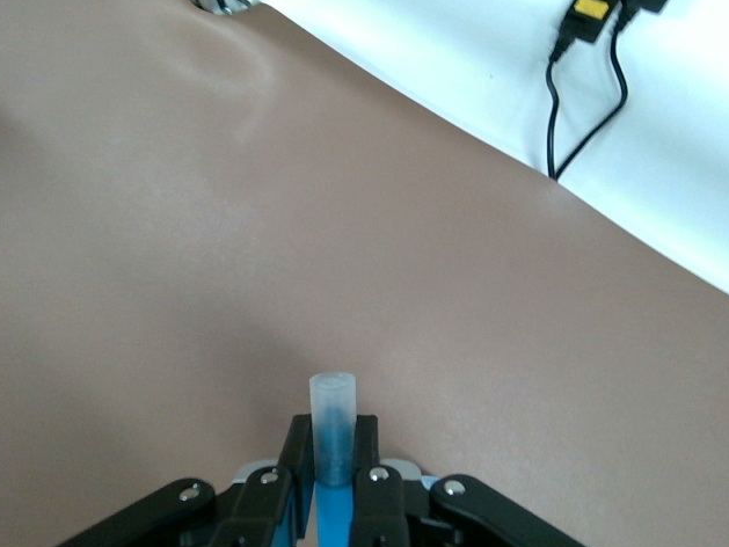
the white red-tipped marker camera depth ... Not in this picture
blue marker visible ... Yep
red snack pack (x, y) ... No red snack pack in view
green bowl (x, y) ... Not in view
